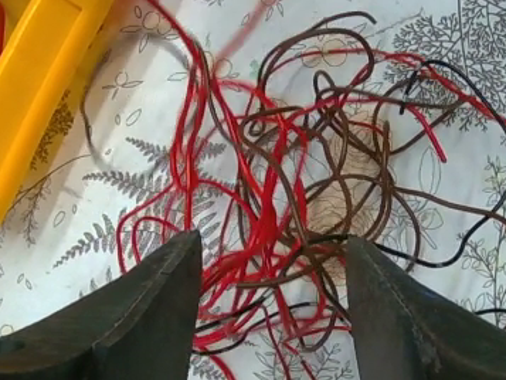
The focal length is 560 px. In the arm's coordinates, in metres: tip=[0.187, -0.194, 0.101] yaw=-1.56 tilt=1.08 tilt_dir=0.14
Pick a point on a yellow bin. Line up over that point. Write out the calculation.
Yellow bin: at (6, 119)
Going straight down, the gripper lands at: (322, 262)
Gap right in the image ≈ -0.128 m
Gap up in the image ≈ 0.058 m
Image right, in the arm's axes = (cos(yaw), sin(yaw)) = (cos(-1.56), sin(-1.56)) = (0.011, -1.000)
Image up, in the arm's axes = (-sin(yaw), cos(yaw)) = (1.000, 0.011)
Move = gap right × image right + gap up × image up = -0.128 × (0.011, -1.000) + 0.058 × (1.000, 0.011) = (0.057, 0.129) m
Target = tip + move = (0.187, -0.194) + (0.057, 0.129) = (0.244, -0.065) m
Length of the move = √(0.057² + 0.129²) = 0.141 m
Lined up to begin with (within 0.02 m)? 0.141 ≥ 0.02, so no
